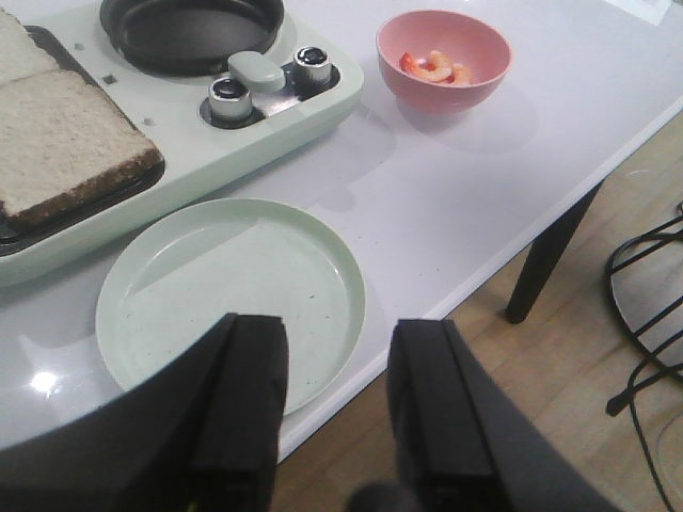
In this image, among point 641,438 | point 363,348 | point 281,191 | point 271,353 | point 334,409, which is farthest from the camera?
point 641,438

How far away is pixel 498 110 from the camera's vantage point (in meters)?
0.554

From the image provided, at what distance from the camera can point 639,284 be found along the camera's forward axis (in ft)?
4.516

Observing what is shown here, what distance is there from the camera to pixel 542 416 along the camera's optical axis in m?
1.145

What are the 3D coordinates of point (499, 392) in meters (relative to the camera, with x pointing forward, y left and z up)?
(0.089, -0.027, -0.027)

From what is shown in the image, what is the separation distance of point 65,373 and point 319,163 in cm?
26.4

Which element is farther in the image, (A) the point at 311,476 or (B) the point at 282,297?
(A) the point at 311,476

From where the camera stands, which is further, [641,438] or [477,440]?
[641,438]

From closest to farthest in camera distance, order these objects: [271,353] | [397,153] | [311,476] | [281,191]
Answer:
[271,353] → [281,191] → [397,153] → [311,476]

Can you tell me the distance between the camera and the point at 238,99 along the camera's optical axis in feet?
1.338

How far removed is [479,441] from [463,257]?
36.1cm

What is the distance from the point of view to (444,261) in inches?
16.72

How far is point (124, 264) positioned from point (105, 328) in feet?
0.168

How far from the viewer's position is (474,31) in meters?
0.551

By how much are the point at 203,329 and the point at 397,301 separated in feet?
0.471

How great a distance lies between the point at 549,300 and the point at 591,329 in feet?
0.380

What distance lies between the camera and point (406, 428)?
0.090 meters

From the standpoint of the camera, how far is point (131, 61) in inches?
17.76

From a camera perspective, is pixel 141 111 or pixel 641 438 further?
pixel 641 438

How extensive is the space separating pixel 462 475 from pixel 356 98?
42.7 cm

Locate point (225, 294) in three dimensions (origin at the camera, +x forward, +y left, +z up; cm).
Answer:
(38.6, 8.6, -4.6)

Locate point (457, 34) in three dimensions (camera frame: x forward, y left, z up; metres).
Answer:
(0.561, -0.122, 0.211)

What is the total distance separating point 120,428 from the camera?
0.072 meters
